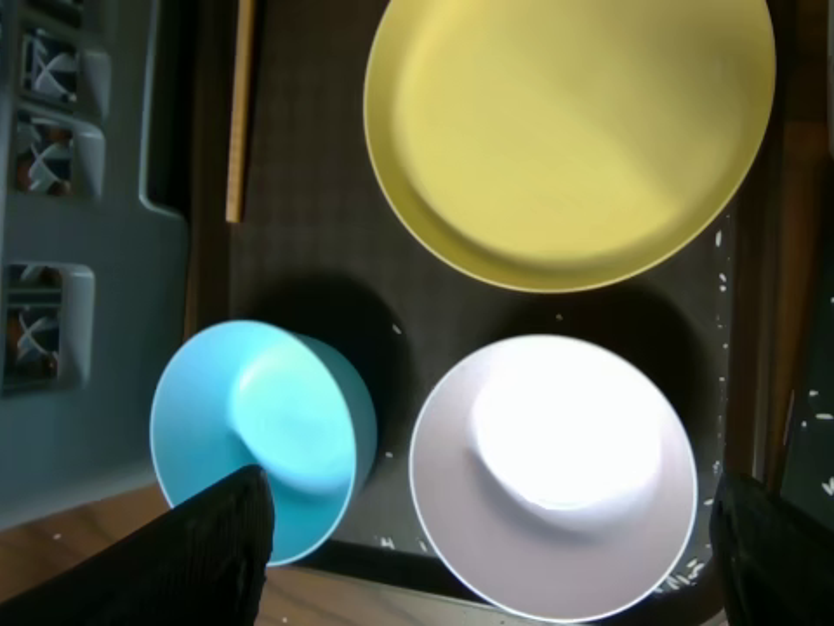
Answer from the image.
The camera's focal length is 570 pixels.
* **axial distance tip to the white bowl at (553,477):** 14 centimetres
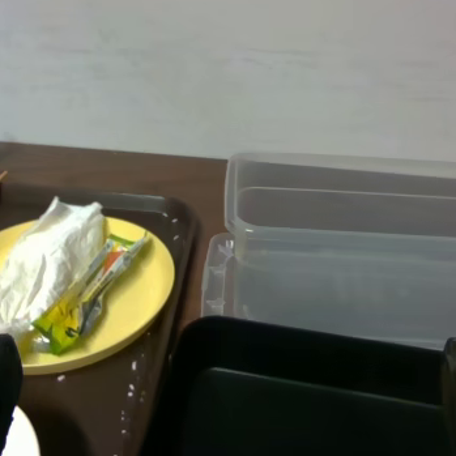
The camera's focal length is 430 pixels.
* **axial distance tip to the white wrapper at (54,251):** 23 centimetres
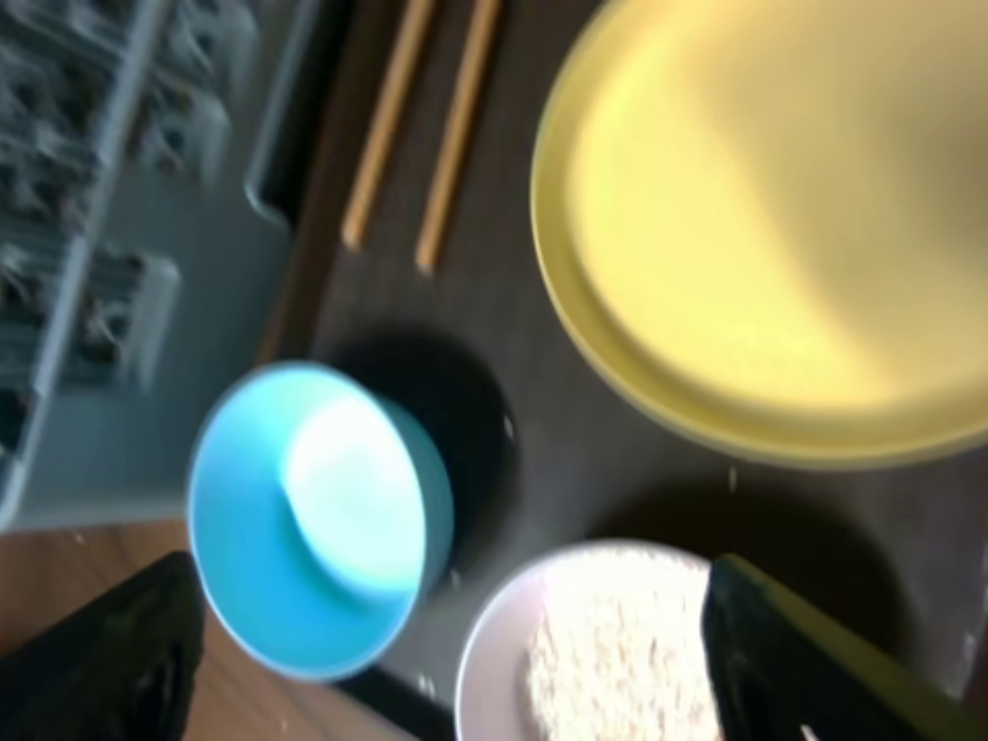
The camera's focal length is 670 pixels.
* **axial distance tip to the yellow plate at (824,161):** 16 centimetres
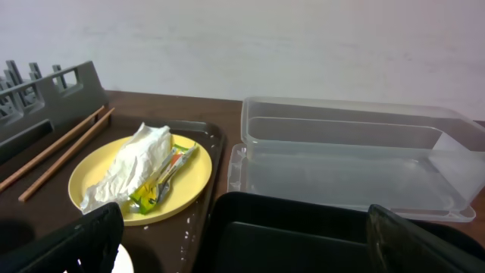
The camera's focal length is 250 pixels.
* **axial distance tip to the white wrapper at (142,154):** 23 centimetres
